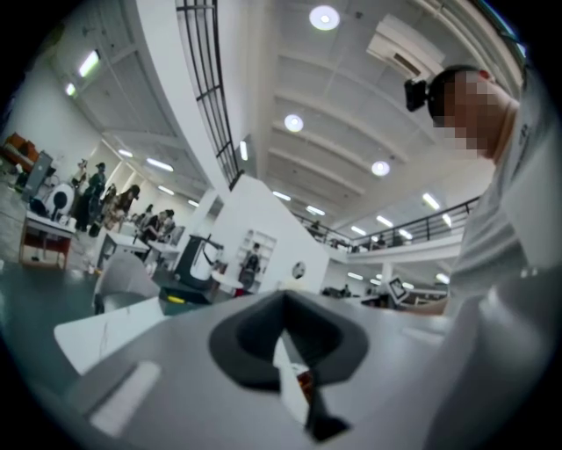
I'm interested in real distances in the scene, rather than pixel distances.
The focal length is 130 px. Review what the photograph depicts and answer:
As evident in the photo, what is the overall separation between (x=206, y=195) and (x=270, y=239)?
7.171 feet

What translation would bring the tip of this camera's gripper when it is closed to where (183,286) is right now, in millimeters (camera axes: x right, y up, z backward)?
(-1894, -1132, -1948)

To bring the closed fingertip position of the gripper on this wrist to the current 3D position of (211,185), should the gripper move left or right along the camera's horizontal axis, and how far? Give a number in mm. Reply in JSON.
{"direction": "left", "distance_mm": 1808}

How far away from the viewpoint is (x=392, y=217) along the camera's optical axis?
18.865 ft

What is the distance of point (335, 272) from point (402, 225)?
4078 millimetres

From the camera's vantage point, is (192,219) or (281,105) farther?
(281,105)

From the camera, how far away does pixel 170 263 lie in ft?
8.519

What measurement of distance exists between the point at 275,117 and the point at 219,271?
5.778 metres

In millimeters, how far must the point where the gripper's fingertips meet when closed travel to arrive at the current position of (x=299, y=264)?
4007

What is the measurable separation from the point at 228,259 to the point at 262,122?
4609 mm

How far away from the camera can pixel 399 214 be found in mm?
5318

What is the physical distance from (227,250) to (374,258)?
4.847 m

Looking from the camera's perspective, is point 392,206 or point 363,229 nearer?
point 392,206

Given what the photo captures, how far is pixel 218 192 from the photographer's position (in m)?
3.438

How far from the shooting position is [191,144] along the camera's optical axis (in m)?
1.796

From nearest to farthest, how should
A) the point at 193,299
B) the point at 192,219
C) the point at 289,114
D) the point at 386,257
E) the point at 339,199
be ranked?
the point at 193,299, the point at 192,219, the point at 386,257, the point at 289,114, the point at 339,199

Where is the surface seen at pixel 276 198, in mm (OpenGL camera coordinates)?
(-175, 916, -4384)

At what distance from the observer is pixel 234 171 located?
4.160m

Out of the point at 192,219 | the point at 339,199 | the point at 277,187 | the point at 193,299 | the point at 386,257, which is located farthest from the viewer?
the point at 277,187

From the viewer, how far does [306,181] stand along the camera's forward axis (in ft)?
22.766

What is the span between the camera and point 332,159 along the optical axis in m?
5.307

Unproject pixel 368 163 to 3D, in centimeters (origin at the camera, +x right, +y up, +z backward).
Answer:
(366.8, 259.6, -469.2)

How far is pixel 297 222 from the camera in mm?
4279

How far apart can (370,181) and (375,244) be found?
2.982 meters

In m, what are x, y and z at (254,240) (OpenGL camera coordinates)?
(-0.797, -0.442, -3.814)

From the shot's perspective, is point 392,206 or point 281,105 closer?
point 281,105

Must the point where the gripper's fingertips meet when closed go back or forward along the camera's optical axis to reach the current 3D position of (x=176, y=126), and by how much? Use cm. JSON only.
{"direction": "forward", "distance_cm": 127.7}
